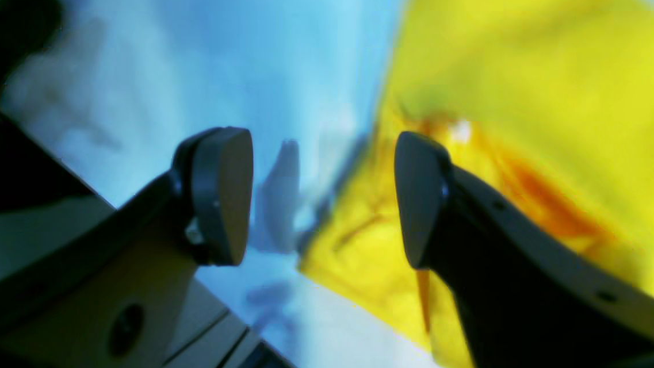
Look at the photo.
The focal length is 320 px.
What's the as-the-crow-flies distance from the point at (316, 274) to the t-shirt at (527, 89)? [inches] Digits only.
7.4
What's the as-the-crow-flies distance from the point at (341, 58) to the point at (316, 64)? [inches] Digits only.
0.7
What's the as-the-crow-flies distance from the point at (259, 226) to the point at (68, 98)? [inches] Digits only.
9.2
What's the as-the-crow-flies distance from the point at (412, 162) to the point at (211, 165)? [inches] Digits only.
2.5
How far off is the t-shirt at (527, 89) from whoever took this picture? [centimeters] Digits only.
18.4
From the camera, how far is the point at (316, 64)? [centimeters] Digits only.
22.0
